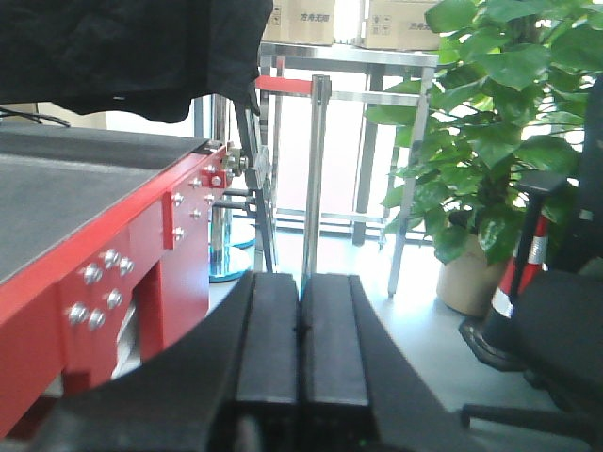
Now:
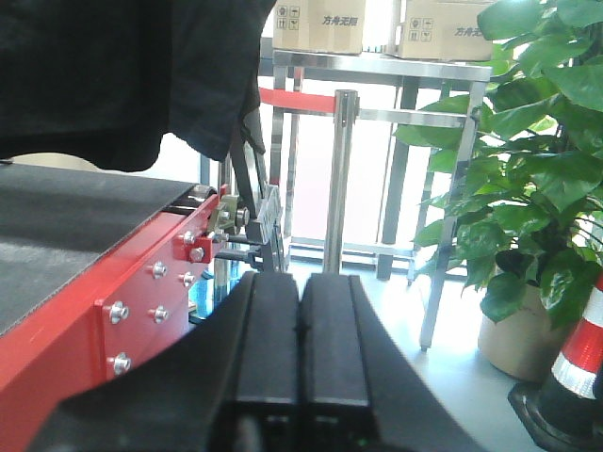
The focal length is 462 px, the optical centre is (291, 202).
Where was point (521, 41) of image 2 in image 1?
[462, 34]
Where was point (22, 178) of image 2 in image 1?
[84, 134]
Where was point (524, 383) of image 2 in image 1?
[471, 318]
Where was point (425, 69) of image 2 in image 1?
[385, 57]
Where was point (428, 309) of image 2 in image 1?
[393, 260]
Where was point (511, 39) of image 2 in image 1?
[454, 32]
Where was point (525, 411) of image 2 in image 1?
[472, 338]
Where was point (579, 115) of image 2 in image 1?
[502, 92]
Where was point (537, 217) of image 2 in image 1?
[473, 175]
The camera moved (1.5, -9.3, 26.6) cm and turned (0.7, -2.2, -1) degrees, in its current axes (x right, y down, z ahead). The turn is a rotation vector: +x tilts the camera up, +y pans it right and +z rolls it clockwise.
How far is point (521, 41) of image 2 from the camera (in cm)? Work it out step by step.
Same point in image 1: (462, 34)
Lens distortion: small
Without the rotation = (462, 34) rotated by (-0.7, 2.2, 1) degrees = (485, 41)
Parallax in x = 485 - 521 = -36 px
Pixels from centre = 485 - 291 = 194 px
Depth = (focal length · move right - pixels from centre · move ahead) / parallax = (462 · 1.5 - 194 · 26.6) / (-36) = (693 - 5160.4) / (-36) = -4467.4 / (-36) = 124.1 cm
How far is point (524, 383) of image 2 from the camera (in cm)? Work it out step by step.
Same point in image 1: (471, 318)
Lens distortion: small
Without the rotation = (471, 318) rotated by (-0.7, 2.2, 1) degrees = (490, 329)
Parallax in y = 329 - 383 = -54 px
Pixels from centre = 329 - 202 = 127 px
Depth = (focal length · move down - pixels from centre · move ahead) / parallax = (462 · (-9.3) - 127 · 26.6) / (-54) = (-4296.6 - 3378.2) / (-54) = -7674.8 / (-54) = 142.1 cm
